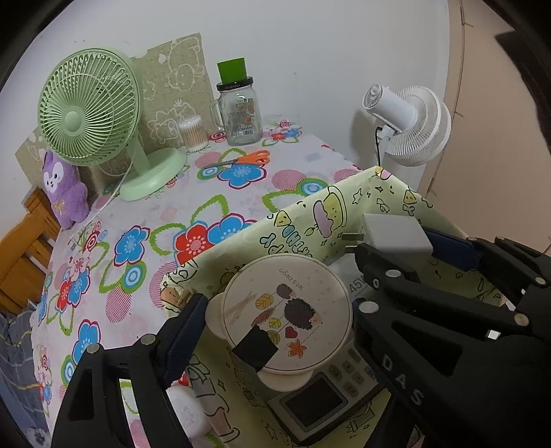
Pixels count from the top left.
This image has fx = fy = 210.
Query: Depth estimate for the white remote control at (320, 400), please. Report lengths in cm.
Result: 12.1 cm
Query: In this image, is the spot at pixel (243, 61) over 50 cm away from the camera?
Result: No
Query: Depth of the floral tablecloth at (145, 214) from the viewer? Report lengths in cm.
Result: 31.5 cm
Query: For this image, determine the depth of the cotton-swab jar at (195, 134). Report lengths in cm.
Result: 40.1 cm
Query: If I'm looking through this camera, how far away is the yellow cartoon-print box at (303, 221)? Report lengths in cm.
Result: 14.9 cm
